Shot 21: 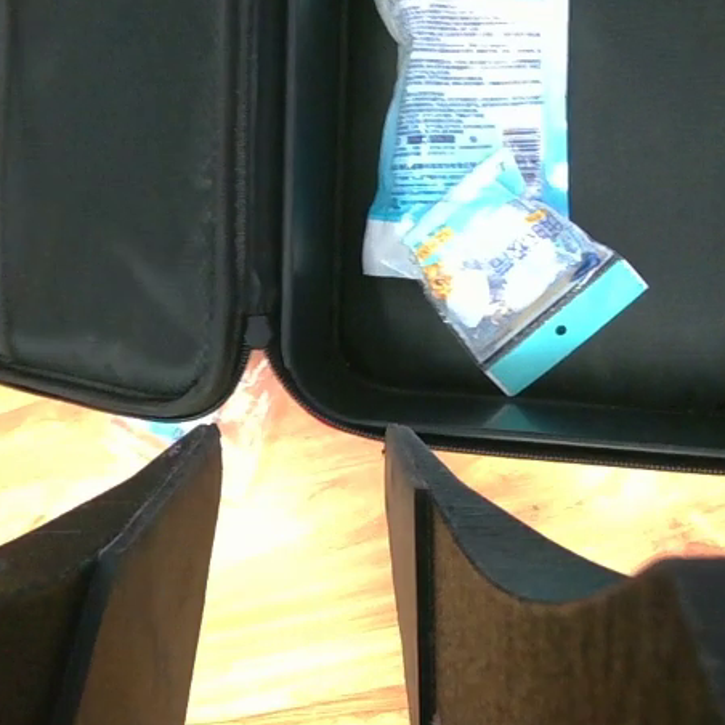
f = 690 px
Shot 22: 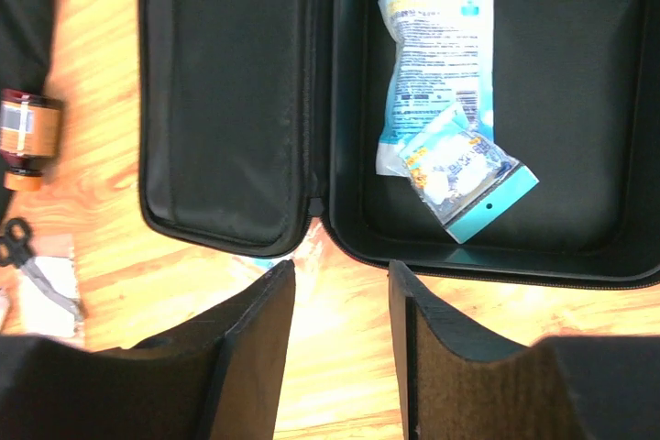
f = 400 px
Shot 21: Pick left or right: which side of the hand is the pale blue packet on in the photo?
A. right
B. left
A. right
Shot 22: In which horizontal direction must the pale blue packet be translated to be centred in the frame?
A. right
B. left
B. left
